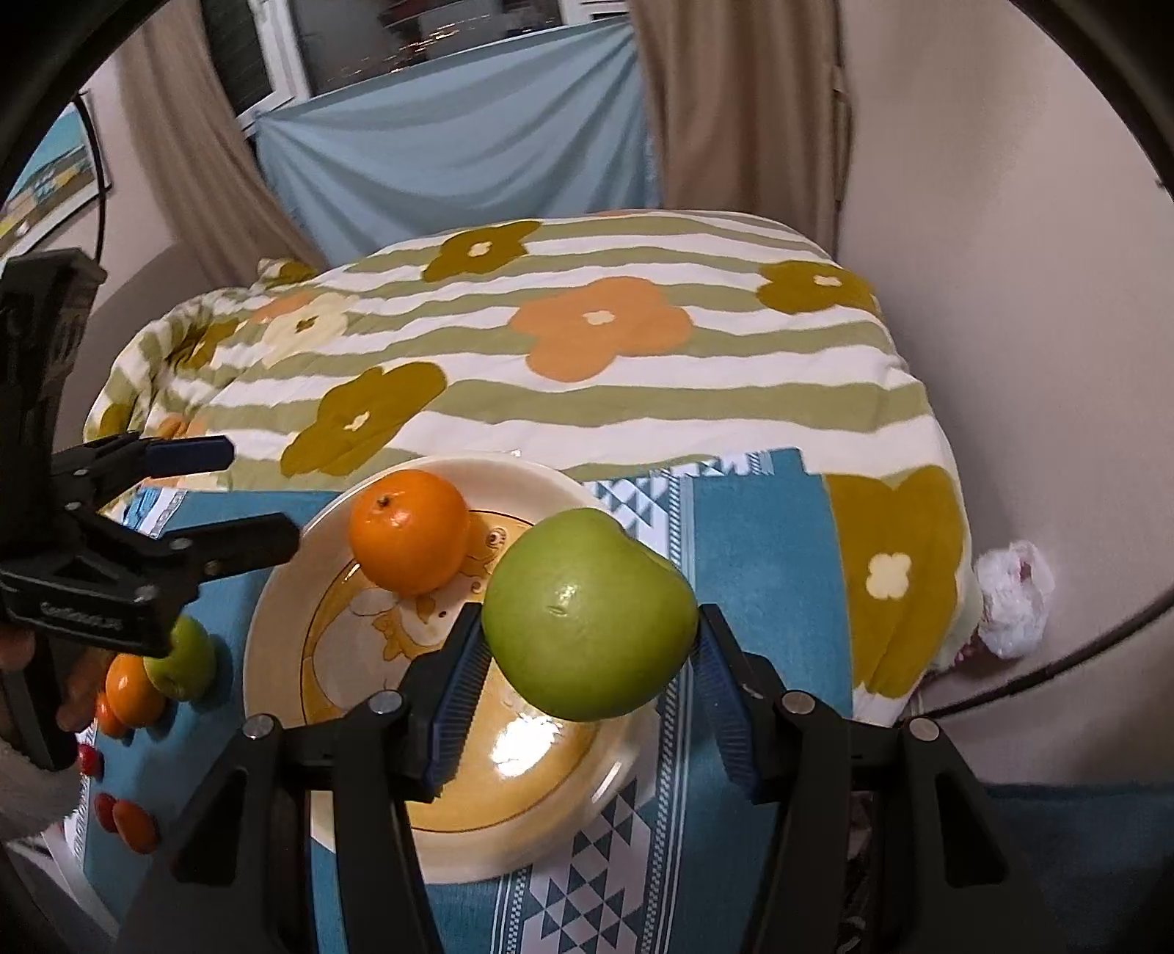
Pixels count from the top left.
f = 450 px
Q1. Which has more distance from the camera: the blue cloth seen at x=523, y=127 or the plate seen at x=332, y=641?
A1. The blue cloth.

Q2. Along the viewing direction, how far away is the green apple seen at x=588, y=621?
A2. Approximately 9.5cm.

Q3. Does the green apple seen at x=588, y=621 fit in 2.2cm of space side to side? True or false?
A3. False.

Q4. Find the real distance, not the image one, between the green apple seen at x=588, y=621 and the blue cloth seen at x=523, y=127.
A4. Approximately 144.2cm.

